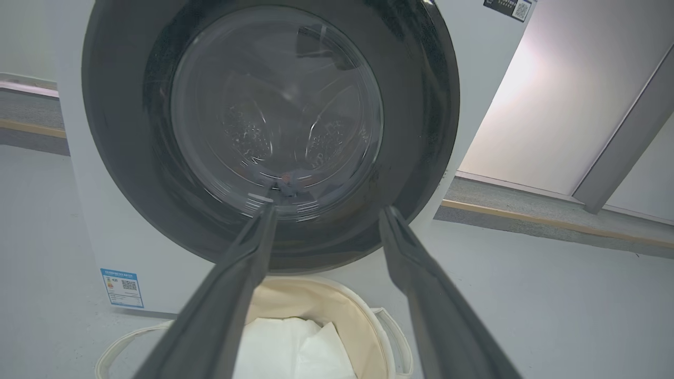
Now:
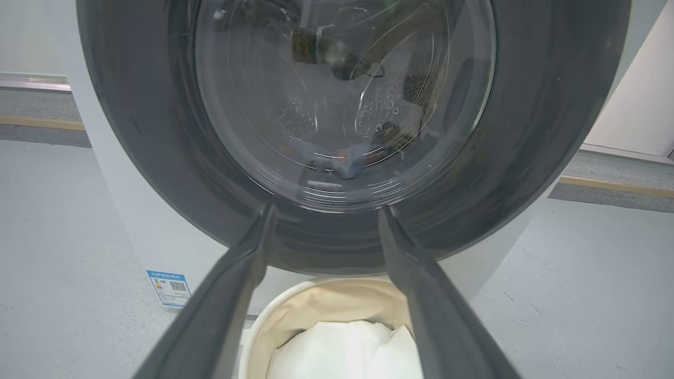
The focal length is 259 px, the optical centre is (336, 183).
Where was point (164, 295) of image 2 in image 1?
[114, 294]
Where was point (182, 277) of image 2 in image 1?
[134, 276]
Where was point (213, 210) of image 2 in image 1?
[174, 214]
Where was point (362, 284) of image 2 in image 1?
[296, 284]
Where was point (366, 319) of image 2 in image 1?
[299, 316]
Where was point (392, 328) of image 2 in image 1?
[321, 325]
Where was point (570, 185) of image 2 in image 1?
[489, 215]
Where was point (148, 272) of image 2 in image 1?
[102, 271]
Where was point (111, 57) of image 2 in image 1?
[110, 92]
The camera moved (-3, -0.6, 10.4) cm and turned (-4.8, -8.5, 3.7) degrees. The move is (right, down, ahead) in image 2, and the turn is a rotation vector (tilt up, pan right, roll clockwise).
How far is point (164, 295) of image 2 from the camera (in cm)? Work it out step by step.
In image 1: (114, 294)
Lens distortion: too large to triangulate
Depth by eye ~ 48.5 cm
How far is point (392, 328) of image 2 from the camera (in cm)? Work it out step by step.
In image 1: (321, 325)
Lens distortion: small
Without the rotation = (321, 325) rotated by (4.8, 8.5, -3.7) degrees = (368, 298)
Disparity in y = 298 - 328 = -30 px
Pixels from centre = 298 - 183 = 115 px
Depth = (focal length * move down - pixels from centre * move ahead) / disparity = (259 * (-0.6) - 115 * 10.4) / (-30) = (-155.4 - 1196) / (-30) = -1351.4 / (-30) = 45.0 cm
